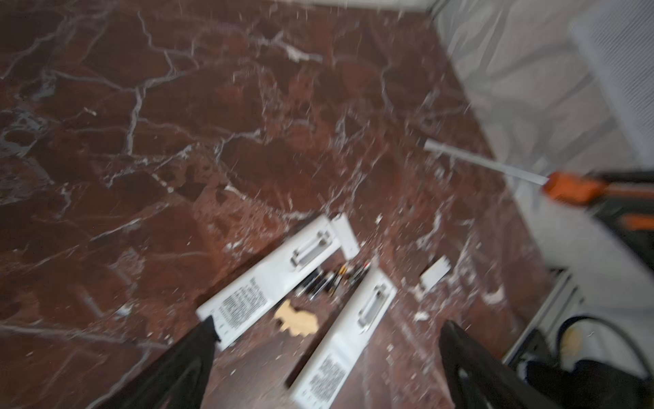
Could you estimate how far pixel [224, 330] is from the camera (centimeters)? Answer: Somewhere near 24.1cm.
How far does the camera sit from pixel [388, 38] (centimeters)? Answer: Around 49.8cm.
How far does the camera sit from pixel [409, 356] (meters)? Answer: That's 0.342m.
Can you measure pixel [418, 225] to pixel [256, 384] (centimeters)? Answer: I get 32.4cm.
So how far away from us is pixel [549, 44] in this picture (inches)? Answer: 19.2in, roughly.
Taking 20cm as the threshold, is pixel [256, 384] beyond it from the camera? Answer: Yep
